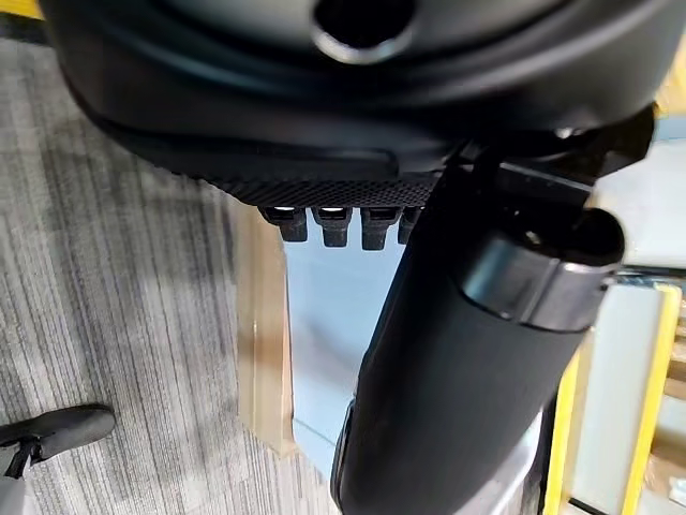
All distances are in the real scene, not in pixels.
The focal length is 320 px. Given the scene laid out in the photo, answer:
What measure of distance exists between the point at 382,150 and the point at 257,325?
0.602 meters

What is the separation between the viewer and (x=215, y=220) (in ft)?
2.013

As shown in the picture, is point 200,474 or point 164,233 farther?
point 200,474

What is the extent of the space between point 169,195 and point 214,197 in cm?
7.3

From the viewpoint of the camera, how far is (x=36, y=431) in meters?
0.470

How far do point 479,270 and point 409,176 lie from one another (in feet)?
0.097

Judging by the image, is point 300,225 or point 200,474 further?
point 200,474

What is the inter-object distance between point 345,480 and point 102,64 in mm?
117

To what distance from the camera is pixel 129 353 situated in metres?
0.557

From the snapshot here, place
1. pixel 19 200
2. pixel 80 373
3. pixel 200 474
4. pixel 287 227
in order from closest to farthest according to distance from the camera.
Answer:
1. pixel 287 227
2. pixel 19 200
3. pixel 80 373
4. pixel 200 474

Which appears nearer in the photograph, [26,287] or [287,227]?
[287,227]

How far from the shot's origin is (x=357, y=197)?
10.4cm

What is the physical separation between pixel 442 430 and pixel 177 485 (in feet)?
2.537

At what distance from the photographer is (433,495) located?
0.088 m

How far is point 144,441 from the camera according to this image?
1.937ft

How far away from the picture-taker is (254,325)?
620mm

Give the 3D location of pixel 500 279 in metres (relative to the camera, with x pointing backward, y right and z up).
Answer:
(-0.063, 0.027, -0.002)

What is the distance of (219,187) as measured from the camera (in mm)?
96

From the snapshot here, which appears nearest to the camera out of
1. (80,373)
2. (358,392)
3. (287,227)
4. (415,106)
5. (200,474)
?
(415,106)

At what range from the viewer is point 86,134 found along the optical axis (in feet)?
1.579

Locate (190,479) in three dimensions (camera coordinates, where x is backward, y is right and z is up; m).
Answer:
(-0.651, -0.336, -0.418)

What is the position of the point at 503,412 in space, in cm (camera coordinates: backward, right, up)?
(-7.5, 3.3, -3.3)

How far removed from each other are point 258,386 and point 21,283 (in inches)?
15.40
